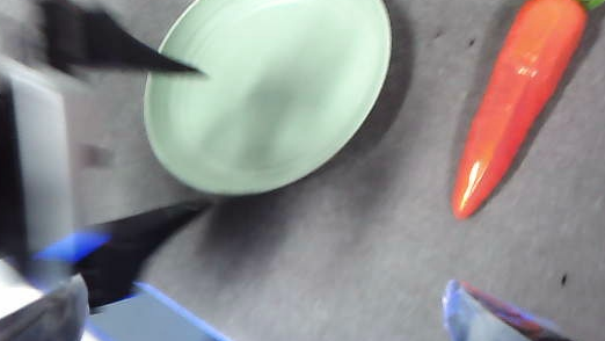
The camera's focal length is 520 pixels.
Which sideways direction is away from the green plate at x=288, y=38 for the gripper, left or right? Left
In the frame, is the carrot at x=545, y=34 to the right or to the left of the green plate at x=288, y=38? Right
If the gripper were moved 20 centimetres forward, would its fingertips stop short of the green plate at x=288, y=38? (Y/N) Y
